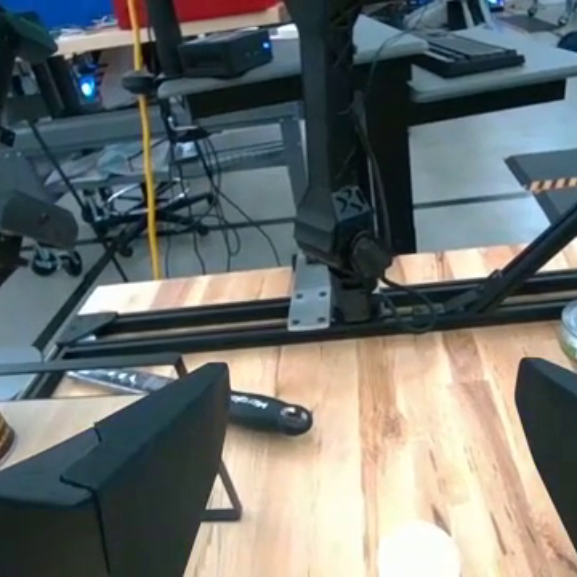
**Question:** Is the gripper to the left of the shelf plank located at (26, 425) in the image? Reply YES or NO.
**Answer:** NO

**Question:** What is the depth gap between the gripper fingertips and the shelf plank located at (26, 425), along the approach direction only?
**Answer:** The shelf plank located at (26, 425): 0.203 m.

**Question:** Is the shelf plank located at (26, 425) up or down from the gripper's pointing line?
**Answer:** It's down in the gripper's frame.

